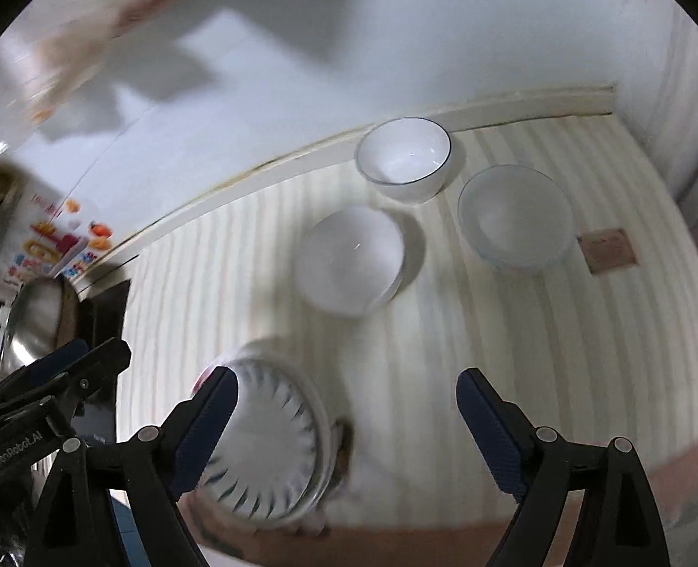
Query: What is the depth value of the small brown square seen at (607, 251), in cm?
Result: 25.9
Query: Quick sanity check: the cat-shaped mat seen at (343, 450) more than 70 centimetres out from the camera?
Result: no
Query: In terms of distance to the camera, which is greater: the surface at (182, 163) or the surface at (471, 500)?
Result: surface at (182, 163)
Query: What's the straight distance from the small brown square seen at (607, 251) over to the cat-shaped mat seen at (343, 450), in cm?
Result: 38.3
Query: distance camera the surface at (371, 467)
[cm]
Result: 27.9
Query: Where along the depth axis is the surface at (326, 79), counting from the camera, in cm?
Result: 31.3
